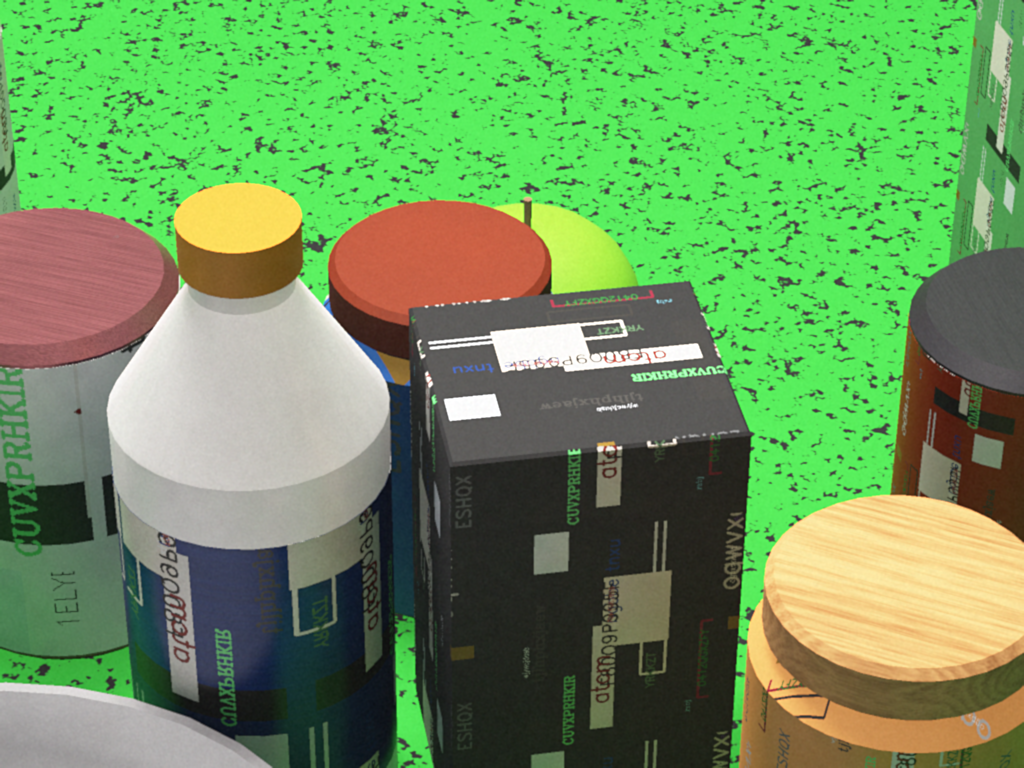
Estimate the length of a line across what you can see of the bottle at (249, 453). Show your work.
Real size ≈ 14.9 cm
Edge pixels: (243, 184), (256, 755)
Size in the image = √((256 - 243)² + (755 - 184)²) = 571 px
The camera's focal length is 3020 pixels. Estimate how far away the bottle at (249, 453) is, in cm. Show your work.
Distance from the camera = focal length · real size / size in the image = 3020 · 14.9 / 571 = 78.8 cm
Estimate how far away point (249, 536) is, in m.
0.725
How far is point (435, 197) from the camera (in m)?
1.053
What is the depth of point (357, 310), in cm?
81.3
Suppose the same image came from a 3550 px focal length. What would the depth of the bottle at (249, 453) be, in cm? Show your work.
Distance from the camera = focal length · real size / size in the image = 3550 · 14.9 / 571 = 92.6 cm
